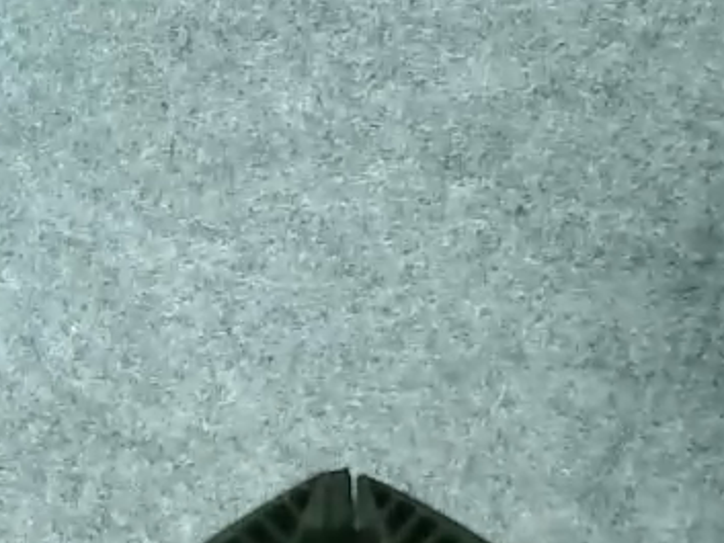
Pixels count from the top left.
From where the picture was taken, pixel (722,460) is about 8.3 in away.
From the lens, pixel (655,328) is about 8.6 in away.
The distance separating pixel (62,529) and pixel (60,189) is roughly 3.8 in.
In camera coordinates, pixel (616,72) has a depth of 8.8 in.
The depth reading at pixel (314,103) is 9.7 in.
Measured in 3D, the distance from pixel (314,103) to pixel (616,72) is 3.0 in.
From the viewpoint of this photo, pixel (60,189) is 10.5 in away.
